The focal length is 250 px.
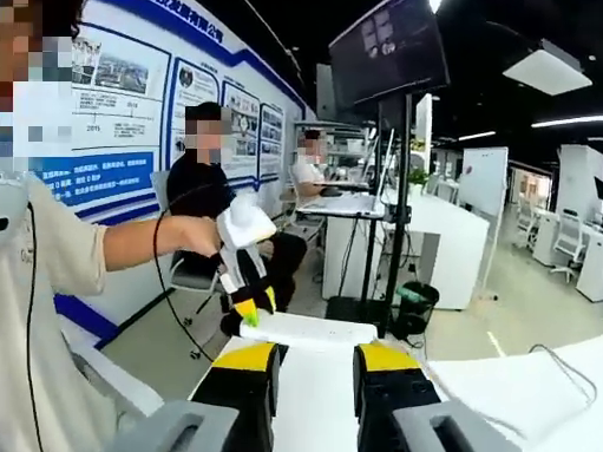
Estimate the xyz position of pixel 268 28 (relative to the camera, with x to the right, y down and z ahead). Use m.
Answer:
(-0.466, -2.523, 2.404)

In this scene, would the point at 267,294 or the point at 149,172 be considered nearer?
the point at 267,294

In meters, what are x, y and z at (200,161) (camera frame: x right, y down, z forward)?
(-0.496, -0.317, 1.107)

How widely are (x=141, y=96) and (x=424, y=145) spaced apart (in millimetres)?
3061

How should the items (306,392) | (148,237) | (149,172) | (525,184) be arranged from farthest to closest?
(525,184) → (149,172) → (148,237) → (306,392)

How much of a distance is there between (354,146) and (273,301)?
4.495m

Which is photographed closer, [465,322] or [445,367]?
[445,367]

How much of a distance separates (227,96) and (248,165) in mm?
1006

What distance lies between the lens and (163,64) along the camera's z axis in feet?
4.256

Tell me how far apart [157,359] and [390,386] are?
1.510m

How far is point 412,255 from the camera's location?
80.37 inches

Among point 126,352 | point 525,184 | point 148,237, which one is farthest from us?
point 525,184

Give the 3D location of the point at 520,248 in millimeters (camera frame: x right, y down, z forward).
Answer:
(3969, 377, 3163)

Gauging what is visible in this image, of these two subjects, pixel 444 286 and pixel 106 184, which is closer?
pixel 106 184

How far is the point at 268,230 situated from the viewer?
38.0cm

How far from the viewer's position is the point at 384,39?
0.584m

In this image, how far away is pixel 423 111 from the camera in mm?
2783

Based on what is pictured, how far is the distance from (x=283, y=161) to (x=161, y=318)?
3635 millimetres

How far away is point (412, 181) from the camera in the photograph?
263.9 cm

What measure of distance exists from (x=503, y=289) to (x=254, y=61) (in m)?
3.963

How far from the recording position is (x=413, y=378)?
0.069 m

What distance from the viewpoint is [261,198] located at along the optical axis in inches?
142.09

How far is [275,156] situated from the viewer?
13.221 ft
